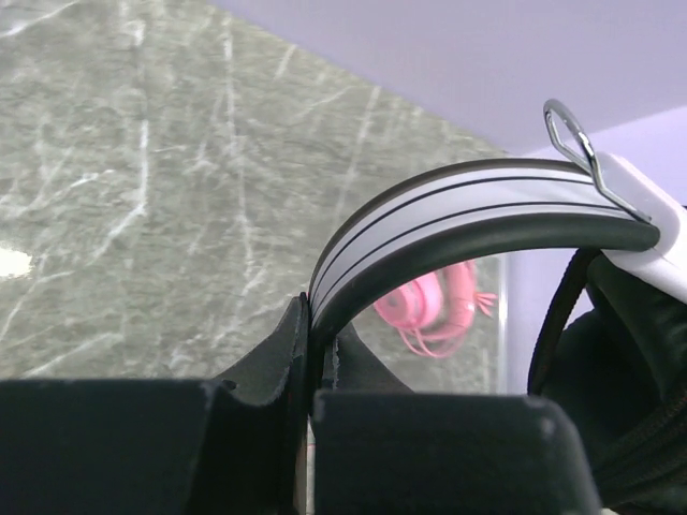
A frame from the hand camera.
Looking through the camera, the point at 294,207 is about 55 centimeters away.
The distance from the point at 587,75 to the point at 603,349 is 59 centimeters.
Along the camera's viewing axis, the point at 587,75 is 61 centimeters out.
